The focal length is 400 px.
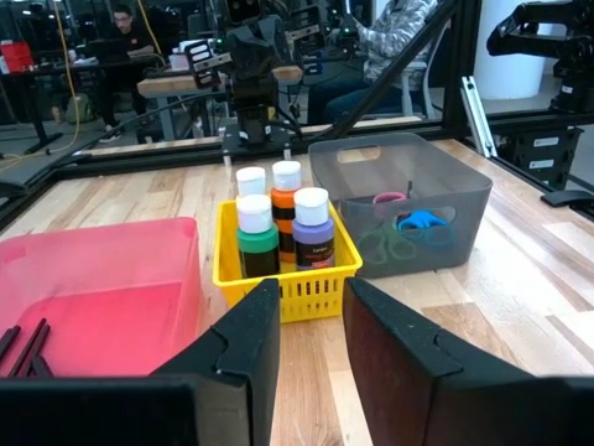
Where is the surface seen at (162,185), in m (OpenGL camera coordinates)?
(-0.220, 0.062, -0.649)

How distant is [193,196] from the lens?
0.596 meters

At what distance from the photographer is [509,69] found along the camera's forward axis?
3.924 metres

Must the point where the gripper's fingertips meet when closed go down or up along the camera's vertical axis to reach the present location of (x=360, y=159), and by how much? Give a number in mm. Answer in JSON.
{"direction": "up", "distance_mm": 104}

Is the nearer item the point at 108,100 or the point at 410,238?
the point at 410,238

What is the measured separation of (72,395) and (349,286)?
0.074 meters

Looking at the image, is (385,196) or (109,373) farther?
(385,196)

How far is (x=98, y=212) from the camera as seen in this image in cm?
56.9

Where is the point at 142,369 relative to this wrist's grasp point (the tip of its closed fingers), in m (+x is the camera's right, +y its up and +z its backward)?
(-0.123, -0.092, -0.189)

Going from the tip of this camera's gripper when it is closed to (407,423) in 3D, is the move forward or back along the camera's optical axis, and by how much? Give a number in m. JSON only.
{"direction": "back", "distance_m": 0.042}

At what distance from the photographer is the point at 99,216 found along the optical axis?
55.5 cm

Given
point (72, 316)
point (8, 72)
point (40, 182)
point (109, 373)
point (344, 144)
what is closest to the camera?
point (109, 373)

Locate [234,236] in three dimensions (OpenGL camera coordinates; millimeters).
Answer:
(-64, -13, -408)

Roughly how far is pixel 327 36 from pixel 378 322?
1.889 ft

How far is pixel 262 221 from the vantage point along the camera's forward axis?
0.311m

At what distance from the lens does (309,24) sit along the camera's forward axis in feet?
1.742

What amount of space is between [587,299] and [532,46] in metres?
0.547

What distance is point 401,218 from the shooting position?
35.0 cm

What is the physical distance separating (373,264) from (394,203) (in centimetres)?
6.5

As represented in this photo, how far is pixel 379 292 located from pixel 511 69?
4.584 meters

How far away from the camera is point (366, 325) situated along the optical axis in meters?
0.085

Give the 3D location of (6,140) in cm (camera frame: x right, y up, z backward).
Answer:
(-317.1, 90.1, -421.2)

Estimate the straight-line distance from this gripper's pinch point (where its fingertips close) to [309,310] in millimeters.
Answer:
223

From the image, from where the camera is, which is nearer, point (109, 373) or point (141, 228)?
point (109, 373)

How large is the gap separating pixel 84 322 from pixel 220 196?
0.282m

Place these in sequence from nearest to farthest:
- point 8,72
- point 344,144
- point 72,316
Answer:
point 72,316, point 344,144, point 8,72

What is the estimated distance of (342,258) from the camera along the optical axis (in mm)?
337
